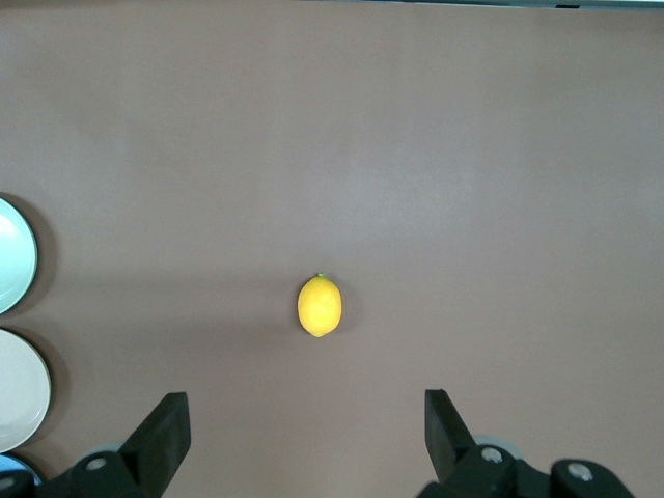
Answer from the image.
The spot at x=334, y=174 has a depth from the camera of 61.2 centimeters.
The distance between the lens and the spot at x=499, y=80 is 60.6 centimeters.
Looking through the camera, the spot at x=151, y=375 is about 62.6 centimeters away.
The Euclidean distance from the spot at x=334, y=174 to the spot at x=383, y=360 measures 29.9 centimeters.
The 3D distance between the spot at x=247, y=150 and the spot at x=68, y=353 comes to 42.2 centimeters.
